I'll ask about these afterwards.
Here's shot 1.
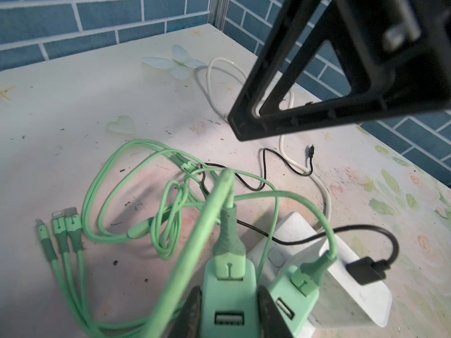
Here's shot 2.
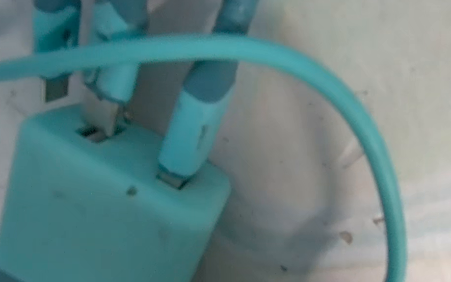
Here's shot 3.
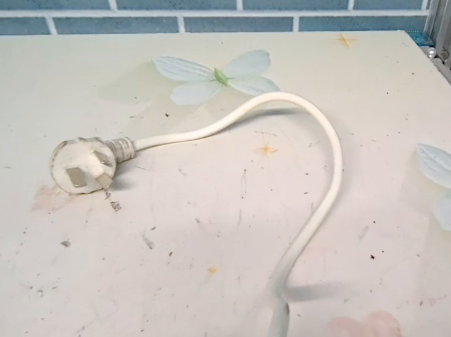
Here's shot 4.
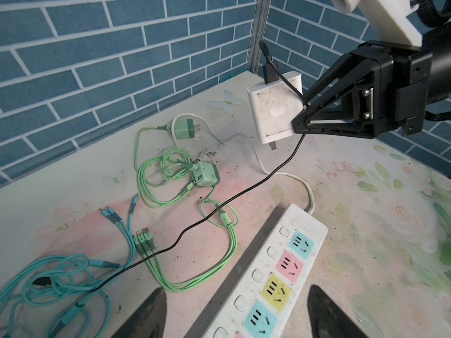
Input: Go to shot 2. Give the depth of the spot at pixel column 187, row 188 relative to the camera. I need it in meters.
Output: 0.069 m
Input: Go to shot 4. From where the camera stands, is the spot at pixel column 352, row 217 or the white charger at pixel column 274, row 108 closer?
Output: the white charger at pixel column 274, row 108
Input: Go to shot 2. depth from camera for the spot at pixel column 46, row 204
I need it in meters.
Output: 0.069 m
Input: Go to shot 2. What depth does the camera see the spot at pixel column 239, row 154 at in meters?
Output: 0.079 m
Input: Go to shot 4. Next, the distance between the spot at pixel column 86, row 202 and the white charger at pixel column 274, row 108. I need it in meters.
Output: 0.357 m
